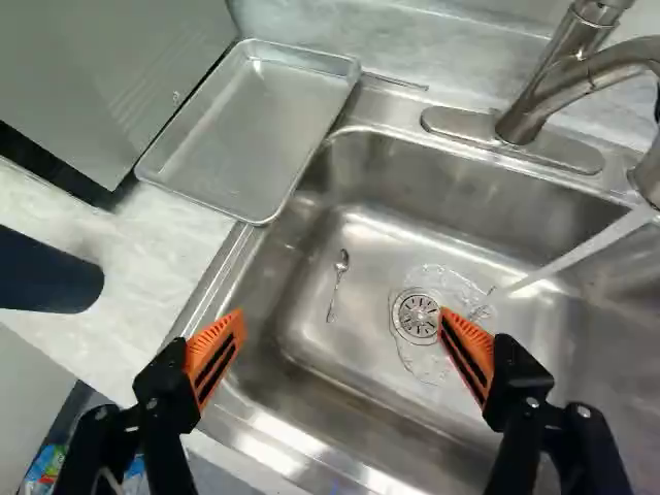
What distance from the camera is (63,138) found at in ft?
0.855

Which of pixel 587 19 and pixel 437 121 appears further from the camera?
pixel 437 121

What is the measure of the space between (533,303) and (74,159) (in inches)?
29.29

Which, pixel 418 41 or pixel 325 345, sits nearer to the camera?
pixel 418 41

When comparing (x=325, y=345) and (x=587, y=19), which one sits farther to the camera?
(x=325, y=345)

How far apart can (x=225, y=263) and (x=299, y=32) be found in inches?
16.27

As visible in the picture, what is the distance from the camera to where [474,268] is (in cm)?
50.4

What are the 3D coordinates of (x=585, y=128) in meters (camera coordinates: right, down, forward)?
(0.373, -0.197, 0.362)

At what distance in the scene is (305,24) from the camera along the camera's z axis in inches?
15.80

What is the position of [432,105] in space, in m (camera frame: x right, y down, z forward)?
(0.149, -0.243, 0.390)

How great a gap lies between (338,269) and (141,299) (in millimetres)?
332

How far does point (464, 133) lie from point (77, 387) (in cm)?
171.0

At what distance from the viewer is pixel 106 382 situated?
0.285m

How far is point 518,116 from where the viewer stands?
12.42 inches

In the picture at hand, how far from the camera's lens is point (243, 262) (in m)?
0.323

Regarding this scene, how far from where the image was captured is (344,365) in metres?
0.478

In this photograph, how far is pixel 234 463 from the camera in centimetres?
25.3

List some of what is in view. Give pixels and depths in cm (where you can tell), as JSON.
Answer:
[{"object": "small spoon", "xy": [338, 284], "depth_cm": 52.3}, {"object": "drain", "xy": [417, 315], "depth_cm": 50.2}, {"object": "cup", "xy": [46, 273]}, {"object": "shallow metal tray", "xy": [246, 129], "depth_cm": 39.8}]
